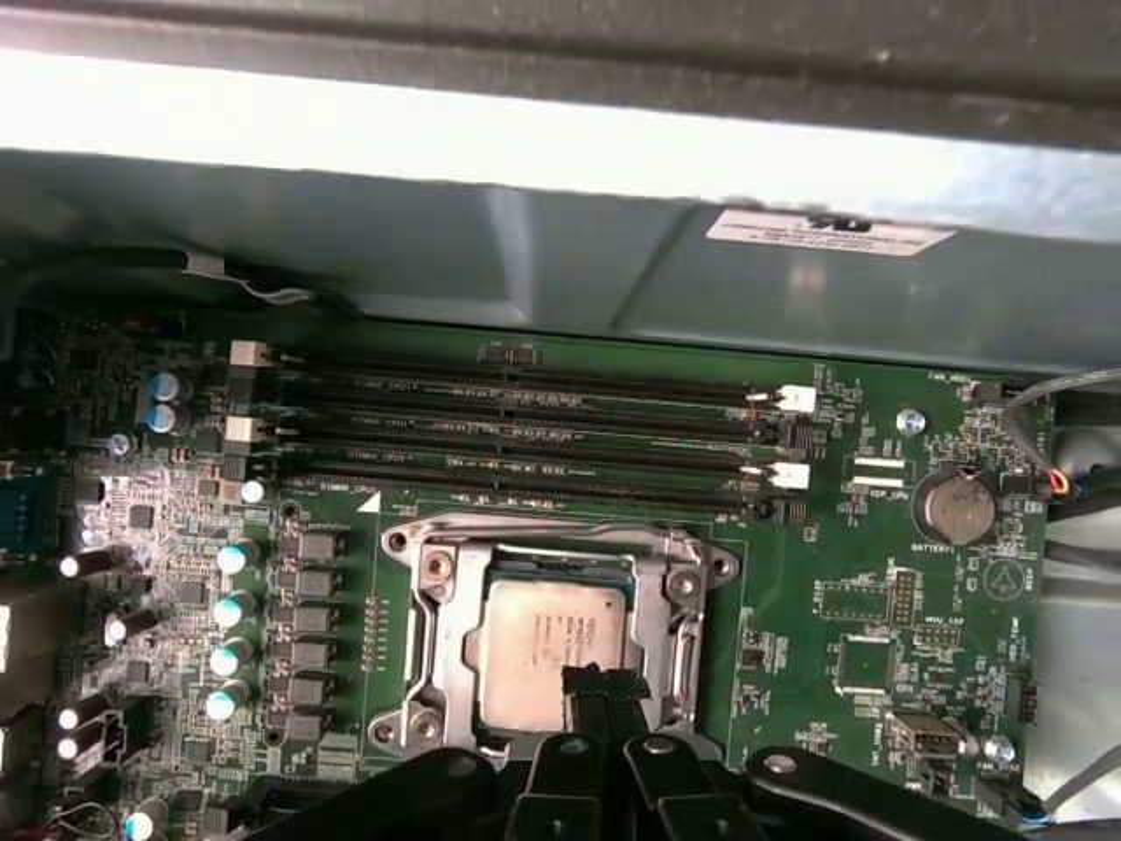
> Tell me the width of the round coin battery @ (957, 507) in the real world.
0.024 meters.
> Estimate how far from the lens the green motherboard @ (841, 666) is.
0.204 meters.
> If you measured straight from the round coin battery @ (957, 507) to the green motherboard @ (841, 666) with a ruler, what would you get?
0.057 meters.
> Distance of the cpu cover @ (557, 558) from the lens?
0.200 meters.
